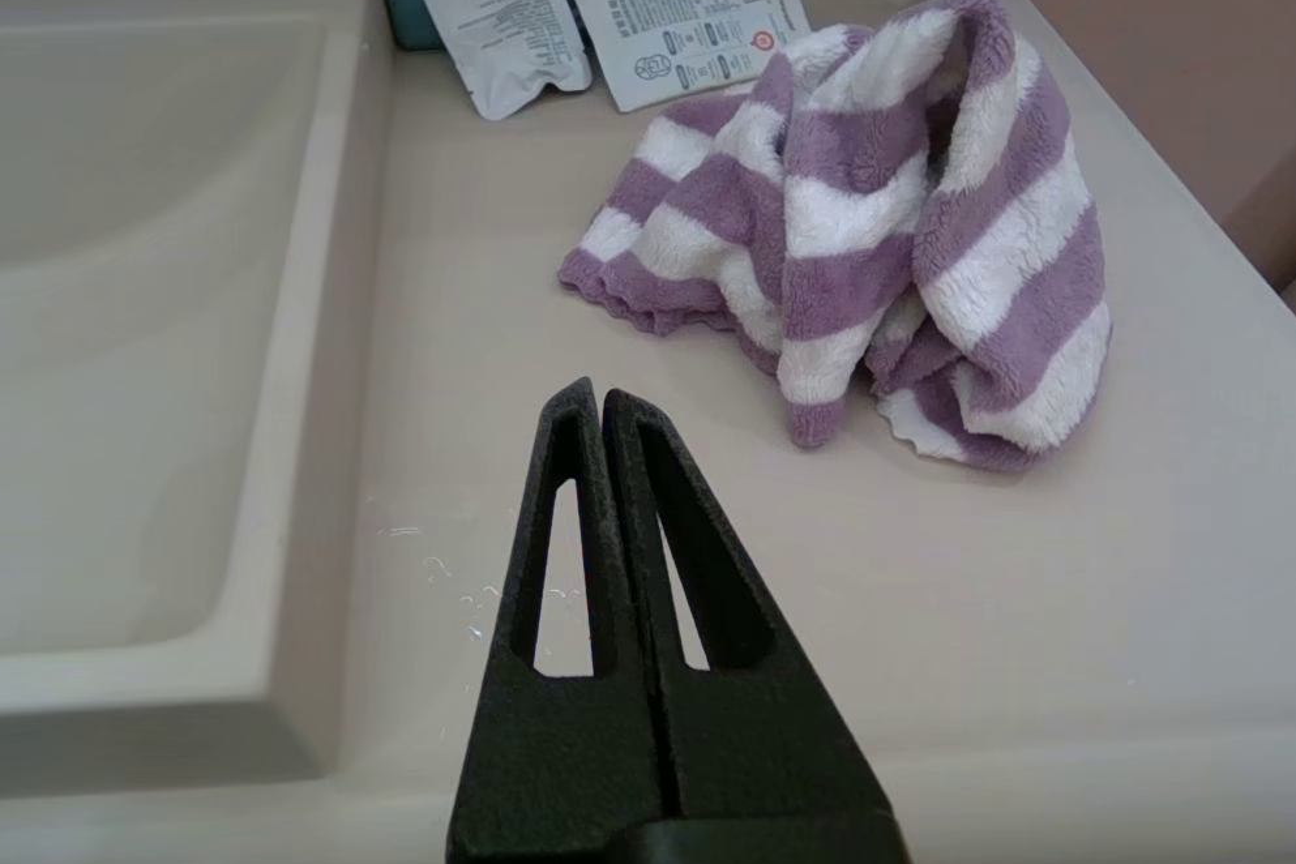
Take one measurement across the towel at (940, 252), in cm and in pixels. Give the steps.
Real size ~ 17.6 cm
Endpoints: (712, 96), (1103, 364)
Size in pixels = sqrt((1103 - 712)**2 + (364 - 96)**2) = 474 px
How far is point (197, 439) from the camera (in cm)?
33.8
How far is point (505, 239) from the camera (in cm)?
37.2
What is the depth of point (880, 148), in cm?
26.0
